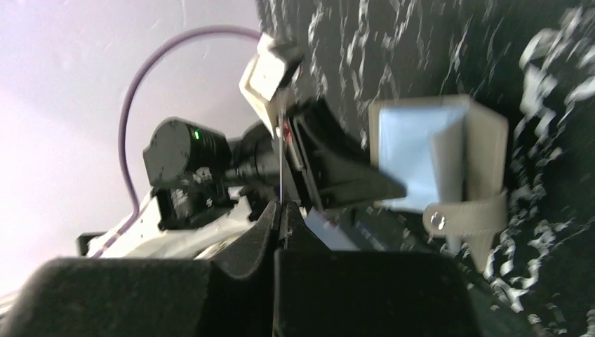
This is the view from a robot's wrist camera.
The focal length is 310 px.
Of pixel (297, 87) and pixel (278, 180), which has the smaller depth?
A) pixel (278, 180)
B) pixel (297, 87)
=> A)
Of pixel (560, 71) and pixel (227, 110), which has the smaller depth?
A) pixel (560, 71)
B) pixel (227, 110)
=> A)
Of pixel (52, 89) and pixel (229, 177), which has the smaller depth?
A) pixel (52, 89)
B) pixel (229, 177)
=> B)
